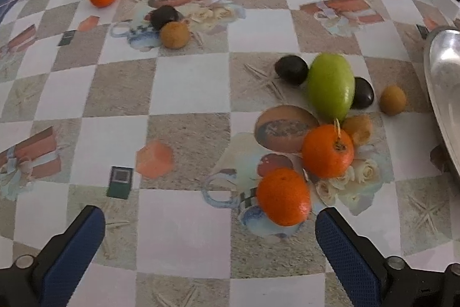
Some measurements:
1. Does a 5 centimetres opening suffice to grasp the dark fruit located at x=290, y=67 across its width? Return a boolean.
True
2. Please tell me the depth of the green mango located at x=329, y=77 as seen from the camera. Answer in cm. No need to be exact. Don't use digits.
Sixteen centimetres
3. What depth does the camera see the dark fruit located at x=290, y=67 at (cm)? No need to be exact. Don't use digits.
Nineteen centimetres
